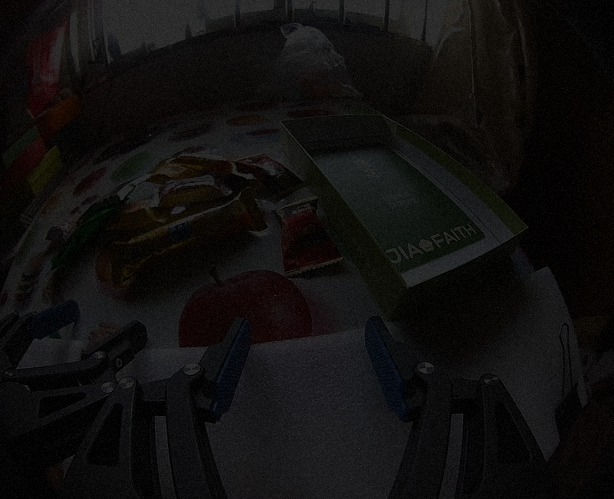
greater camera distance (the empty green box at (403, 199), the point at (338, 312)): The empty green box at (403, 199).
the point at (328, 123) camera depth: 265 millimetres.
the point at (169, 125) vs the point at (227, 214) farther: The point at (169, 125).
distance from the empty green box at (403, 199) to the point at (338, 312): 127 millimetres.
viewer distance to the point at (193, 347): 121 millimetres.
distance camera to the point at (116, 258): 142 millimetres.
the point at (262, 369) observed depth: 112 millimetres.
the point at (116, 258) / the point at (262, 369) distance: 143 millimetres.
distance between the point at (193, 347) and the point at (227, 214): 94 millimetres.
